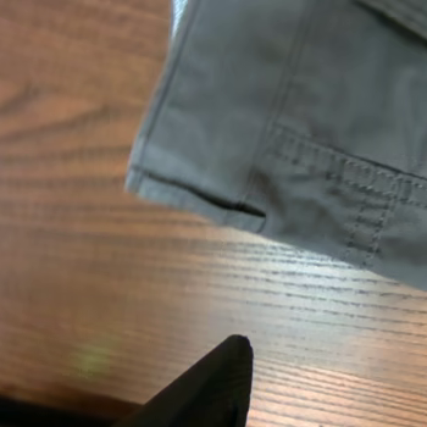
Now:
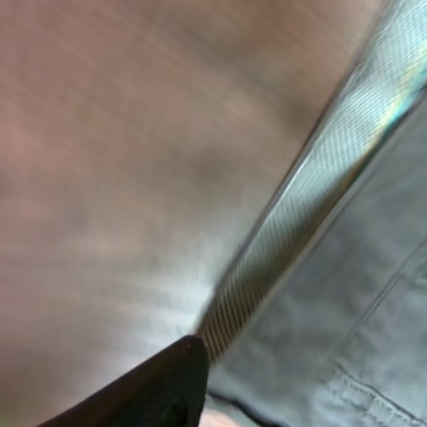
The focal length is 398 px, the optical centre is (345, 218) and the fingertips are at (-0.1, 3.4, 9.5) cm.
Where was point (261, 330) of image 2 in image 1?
[171, 92]
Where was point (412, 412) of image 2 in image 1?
[395, 166]
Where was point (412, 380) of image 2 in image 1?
[380, 127]
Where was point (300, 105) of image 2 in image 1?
out of view
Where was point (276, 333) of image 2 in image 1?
[189, 94]
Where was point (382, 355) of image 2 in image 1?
[331, 104]
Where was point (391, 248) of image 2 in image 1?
out of view
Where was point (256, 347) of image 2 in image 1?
[171, 110]
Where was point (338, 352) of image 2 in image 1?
[277, 111]
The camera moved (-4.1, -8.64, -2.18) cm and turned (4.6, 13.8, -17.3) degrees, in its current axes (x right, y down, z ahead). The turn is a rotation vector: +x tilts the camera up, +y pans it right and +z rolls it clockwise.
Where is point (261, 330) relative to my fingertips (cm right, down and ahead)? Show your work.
In image 1: (171, 92)
Lens distortion: small
With the camera's turn undone = (171, 92) rotated by (-4.6, -13.8, 17.3) degrees = (99, 46)
Shift in y = 46 - 330 = -284 px
Pixels from centre = 46 - 218 = -172 px
Depth = (focal length * move down - pixels from centre * move ahead) / shift = (398 * (-8.64) - (-172) * (-2.18)) / (-284) = (-3438.72 - 374.96) / (-284) = -3813.68 / (-284) = 13.4 cm
Right of the camera = (x - centre x) * depth / focal length = (261 - 345) * 13.4 / 398 = -2.8 cm
Down from the camera = (y - centre y) * depth / focal length = (330 - 218) * 13.4 / 398 = 3.8 cm
Offset = (right, down, depth) - fingertips = (-2.8, 3.8, 13.4) - (-0.1, 3.4, 9.5) = (-2.7, 0.4, 3.9) cm
Between the fingers? no
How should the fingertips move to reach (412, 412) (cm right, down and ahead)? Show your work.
In image 1: (395, 166)
Lens distortion: small
With the camera's turn undone = (395, 166) rotated by (-4.6, -13.8, 17.3) degrees = (308, 201)
Shift in y = 201 - 412 = -211 px
Pixels from centre = 201 - 218 = -17 px
Depth = (focal length * move down - pixels from centre * move ahead) / shift = (398 * (-8.64) - (-17) * (-2.18)) / (-211) = (-3438.72 - 37.06) / (-211) = -3475.78 / (-211) = 16.5 cm
Right of the camera = (x - centre x) * depth / focal length = (412 - 345) * 16.5 / 398 = 2.8 cm
Down from the camera = (y - centre y) * depth / focal length = (412 - 218) * 16.5 / 398 = 8.0 cm
Offset = (right, down, depth) - fingertips = (2.8, 8.0, 16.5) - (-0.1, 3.4, 9.5) = (2.9, 4.6, 7.0) cm
Between the fingers? no
